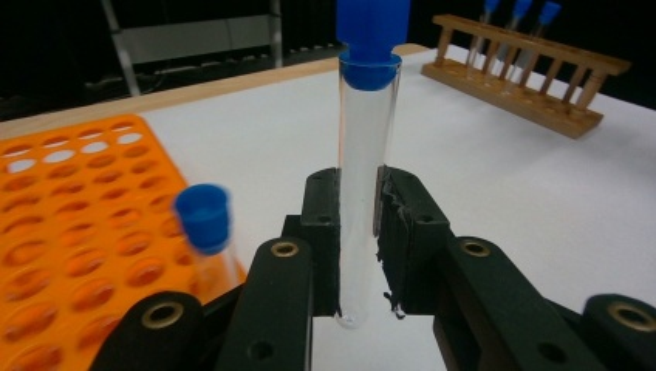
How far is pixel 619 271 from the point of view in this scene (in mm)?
243

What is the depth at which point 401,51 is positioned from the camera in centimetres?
67.5

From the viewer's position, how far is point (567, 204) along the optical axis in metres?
0.299

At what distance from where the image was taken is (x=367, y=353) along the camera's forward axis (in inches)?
7.31

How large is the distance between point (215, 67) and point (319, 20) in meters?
0.814

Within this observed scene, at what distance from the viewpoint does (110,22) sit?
135.9 cm

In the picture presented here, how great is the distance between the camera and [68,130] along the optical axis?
0.259 meters

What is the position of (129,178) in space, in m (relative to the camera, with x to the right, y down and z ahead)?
(-0.130, -0.005, 0.218)

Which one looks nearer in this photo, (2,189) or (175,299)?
(175,299)

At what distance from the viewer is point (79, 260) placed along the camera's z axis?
0.168 m

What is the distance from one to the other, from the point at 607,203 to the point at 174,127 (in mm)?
434

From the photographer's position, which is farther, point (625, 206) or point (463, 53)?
point (463, 53)

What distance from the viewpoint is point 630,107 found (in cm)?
47.6

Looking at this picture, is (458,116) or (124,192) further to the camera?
(458,116)

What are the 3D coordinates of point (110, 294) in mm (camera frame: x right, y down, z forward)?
(-101, 50, 155)

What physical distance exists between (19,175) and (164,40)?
5.286 ft

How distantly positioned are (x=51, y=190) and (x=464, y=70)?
0.527 m
